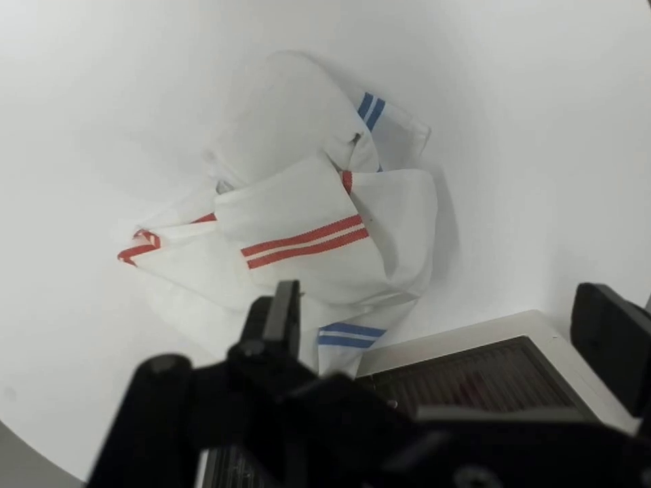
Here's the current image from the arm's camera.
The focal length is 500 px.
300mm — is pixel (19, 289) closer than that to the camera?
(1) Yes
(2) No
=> (2)
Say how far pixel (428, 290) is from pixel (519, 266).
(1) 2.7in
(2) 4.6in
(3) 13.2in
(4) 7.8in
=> (2)
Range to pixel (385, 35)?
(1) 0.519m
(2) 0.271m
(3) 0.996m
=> (1)
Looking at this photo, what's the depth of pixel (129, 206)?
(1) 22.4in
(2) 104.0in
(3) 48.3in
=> (1)
